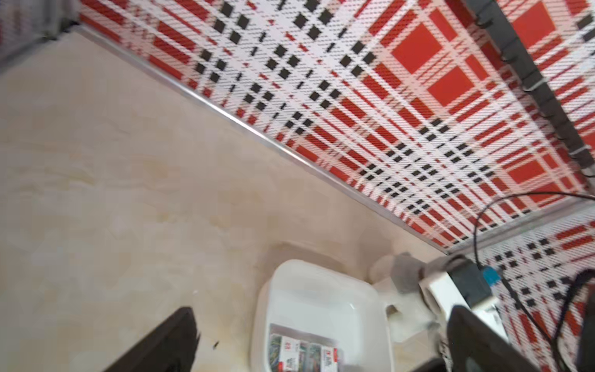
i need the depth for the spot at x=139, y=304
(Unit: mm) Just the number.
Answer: 341
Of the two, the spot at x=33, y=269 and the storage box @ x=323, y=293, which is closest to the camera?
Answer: spot at x=33, y=269
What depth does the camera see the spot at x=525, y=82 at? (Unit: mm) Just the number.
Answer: 425
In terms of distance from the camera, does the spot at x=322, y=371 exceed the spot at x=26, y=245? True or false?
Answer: true
